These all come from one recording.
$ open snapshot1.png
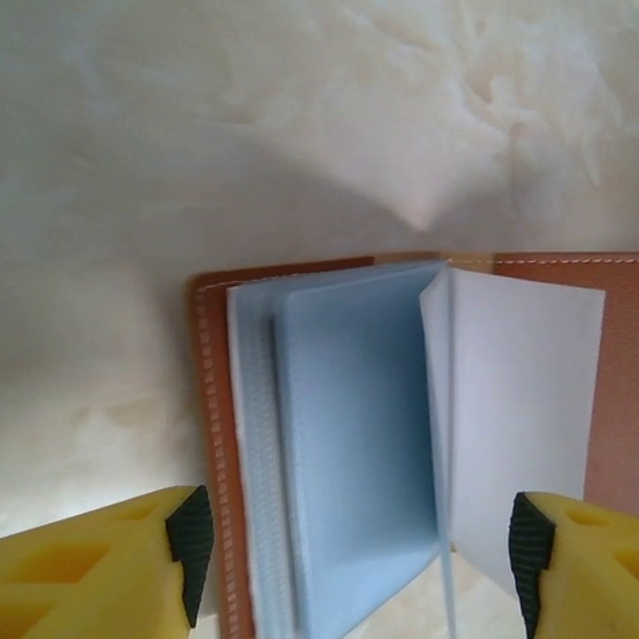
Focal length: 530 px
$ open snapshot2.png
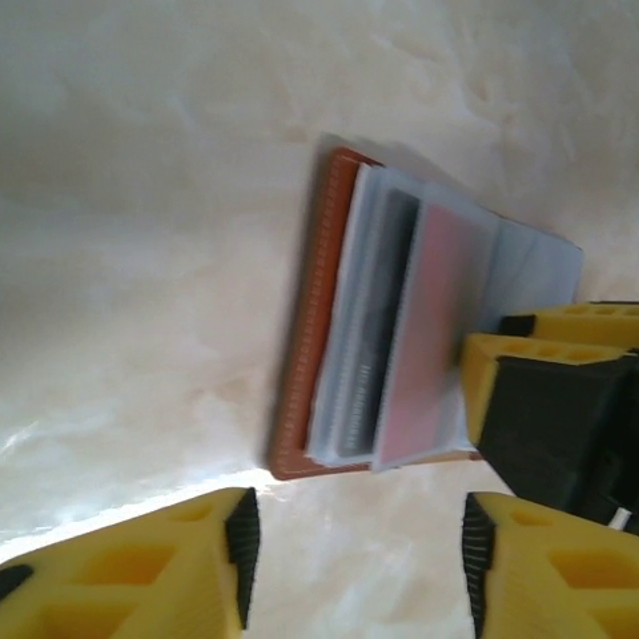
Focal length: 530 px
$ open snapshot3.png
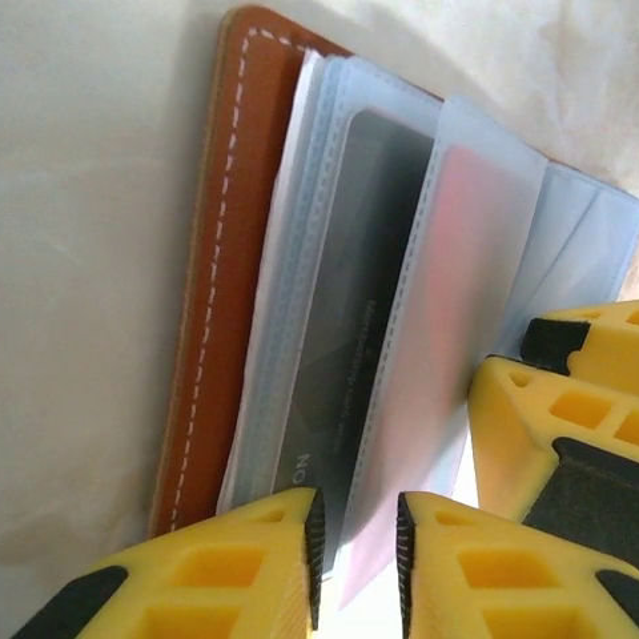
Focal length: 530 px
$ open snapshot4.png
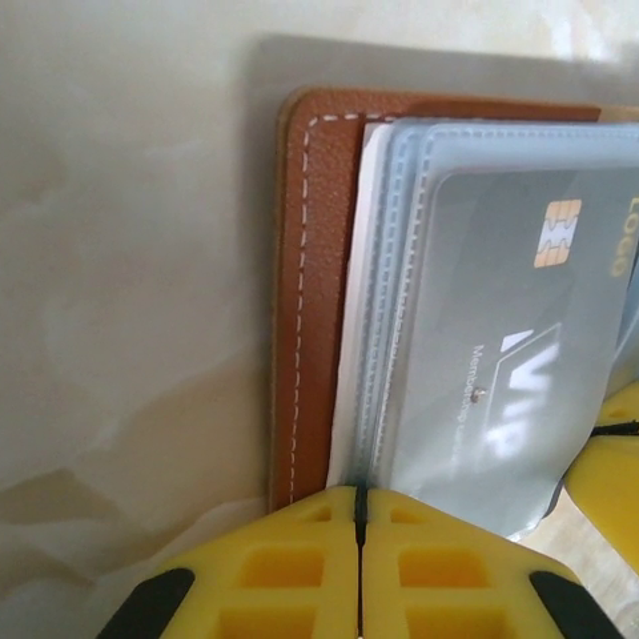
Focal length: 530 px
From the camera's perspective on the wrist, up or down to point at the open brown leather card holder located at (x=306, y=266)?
up
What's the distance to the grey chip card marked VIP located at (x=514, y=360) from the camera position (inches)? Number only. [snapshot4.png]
3.7
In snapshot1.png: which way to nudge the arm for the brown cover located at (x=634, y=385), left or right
right
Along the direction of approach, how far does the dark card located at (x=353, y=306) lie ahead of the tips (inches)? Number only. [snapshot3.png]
0.4
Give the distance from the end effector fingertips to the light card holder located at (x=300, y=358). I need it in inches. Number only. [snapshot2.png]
2.8
